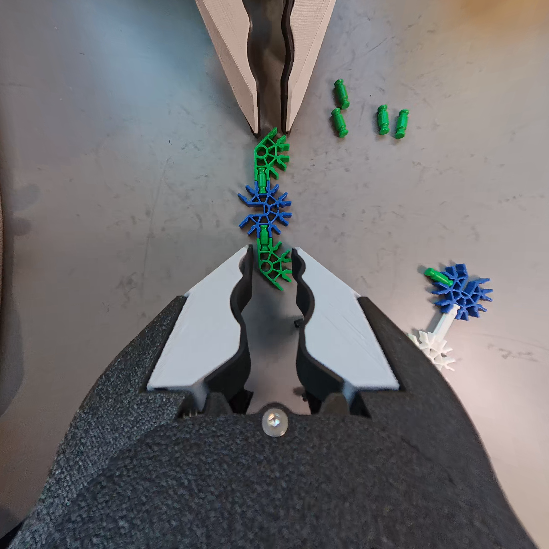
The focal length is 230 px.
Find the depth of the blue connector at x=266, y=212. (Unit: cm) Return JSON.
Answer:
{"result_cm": 15}
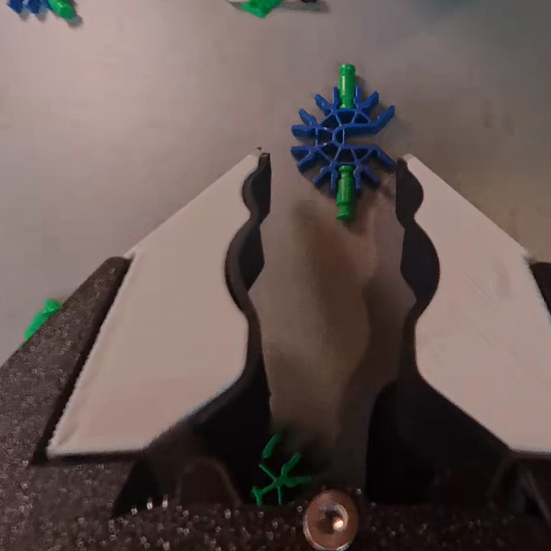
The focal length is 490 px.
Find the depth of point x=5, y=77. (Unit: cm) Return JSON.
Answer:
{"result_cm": 19}
